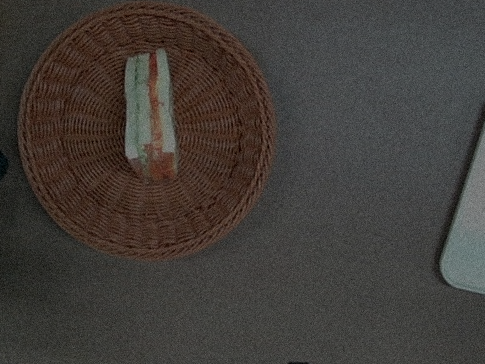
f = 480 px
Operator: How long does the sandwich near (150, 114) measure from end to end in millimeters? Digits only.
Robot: 145
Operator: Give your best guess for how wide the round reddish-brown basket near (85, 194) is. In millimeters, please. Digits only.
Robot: 289
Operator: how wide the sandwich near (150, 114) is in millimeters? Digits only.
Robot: 49
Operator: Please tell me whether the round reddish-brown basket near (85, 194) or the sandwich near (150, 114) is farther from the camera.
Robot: round reddish-brown basket
